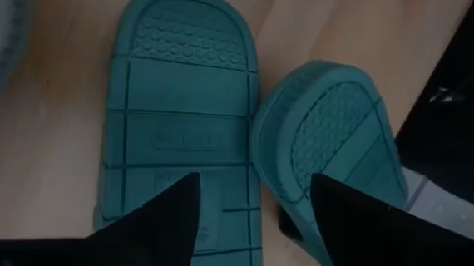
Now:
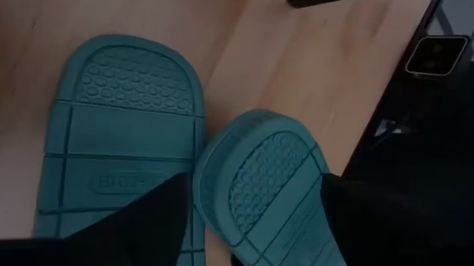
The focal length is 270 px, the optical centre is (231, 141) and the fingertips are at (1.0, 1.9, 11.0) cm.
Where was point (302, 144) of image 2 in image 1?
[365, 96]
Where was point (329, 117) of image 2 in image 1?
[383, 78]
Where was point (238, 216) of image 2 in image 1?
[299, 171]
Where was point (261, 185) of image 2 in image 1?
[323, 140]
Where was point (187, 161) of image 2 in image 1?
[242, 118]
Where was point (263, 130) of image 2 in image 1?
[326, 80]
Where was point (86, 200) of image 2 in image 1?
[147, 156]
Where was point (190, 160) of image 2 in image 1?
[245, 116]
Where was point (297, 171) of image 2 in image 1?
[359, 126]
